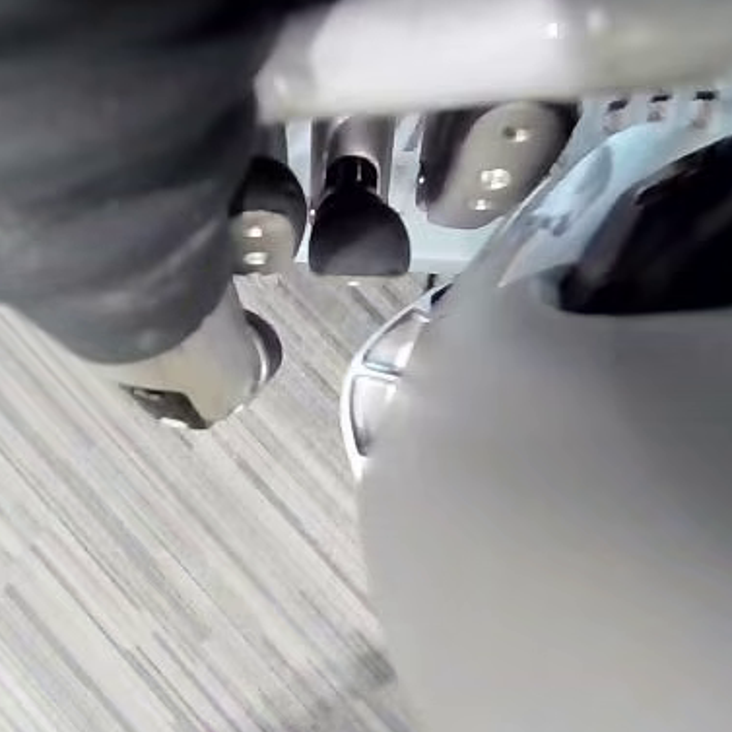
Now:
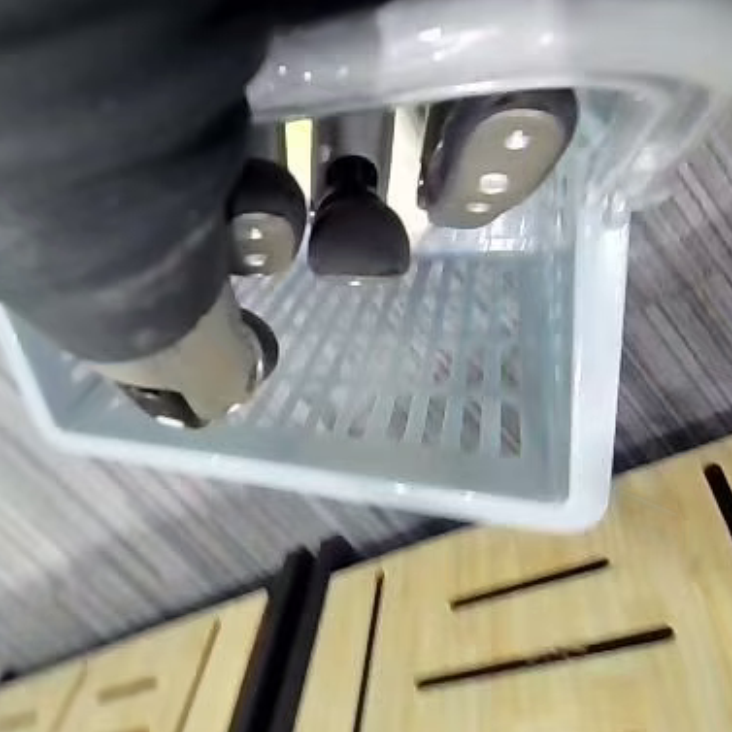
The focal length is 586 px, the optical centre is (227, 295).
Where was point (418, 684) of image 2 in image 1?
out of view
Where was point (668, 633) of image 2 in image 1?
out of view
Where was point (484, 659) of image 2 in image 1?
out of view
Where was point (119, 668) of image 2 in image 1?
out of view
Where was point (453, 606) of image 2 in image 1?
out of view
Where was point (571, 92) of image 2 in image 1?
on the gripper
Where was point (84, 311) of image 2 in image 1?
on the gripper
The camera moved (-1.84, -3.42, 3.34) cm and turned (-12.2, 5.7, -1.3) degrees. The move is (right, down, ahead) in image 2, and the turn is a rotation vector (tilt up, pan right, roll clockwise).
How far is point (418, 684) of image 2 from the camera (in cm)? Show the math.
Match in image 1: out of view, so can't triangulate
Depth ≈ 68.2 cm
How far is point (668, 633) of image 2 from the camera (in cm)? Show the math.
Match in image 1: out of view, so can't triangulate
Depth ≈ 54.4 cm
